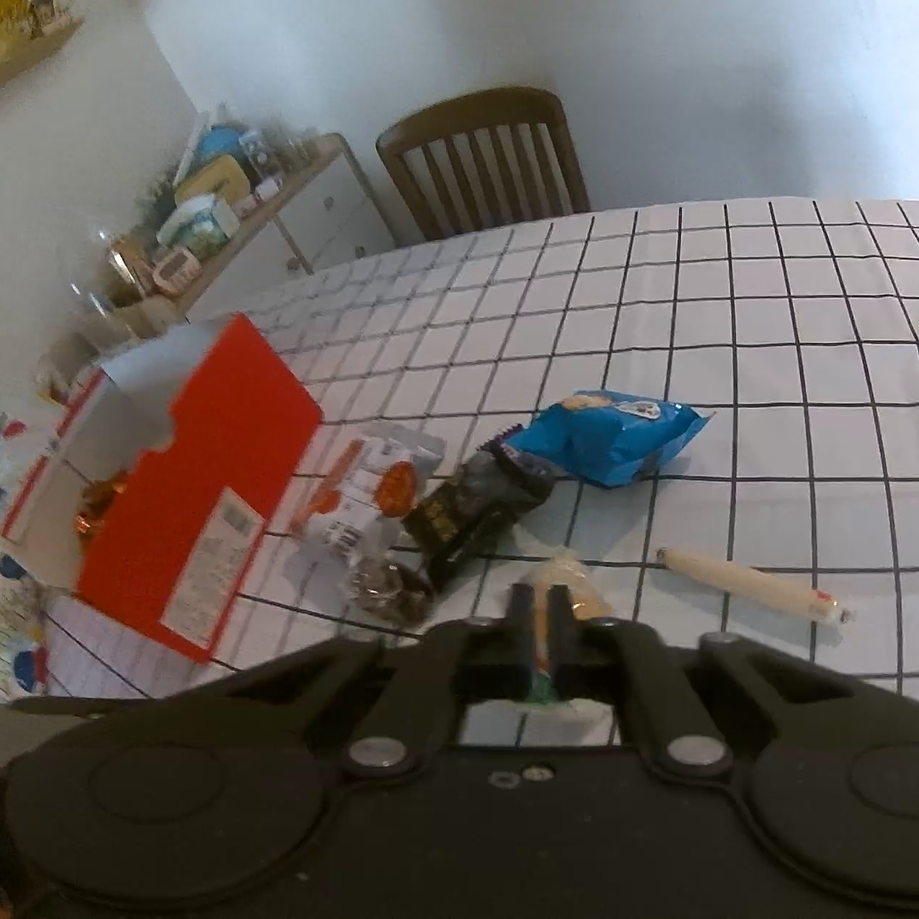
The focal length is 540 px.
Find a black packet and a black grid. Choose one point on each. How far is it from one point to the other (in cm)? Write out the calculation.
Black packet: pixel (500, 484), depth ≈ 25.2 cm
Black grid: pixel (915, 442), depth ≈ 21.9 cm
Offset across the image ≈ 20.4 cm
Depth offset = 25.2 - 21.9 = 3.3 cm
Distance = √(offset across the image² + depth offset²) = √(20.4² + 3.3²) = 20.7 cm
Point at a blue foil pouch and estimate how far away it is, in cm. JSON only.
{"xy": [608, 439], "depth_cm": 22.8}
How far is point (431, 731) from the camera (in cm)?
6.1
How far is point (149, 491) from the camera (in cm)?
24.3
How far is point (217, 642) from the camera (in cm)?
28.0
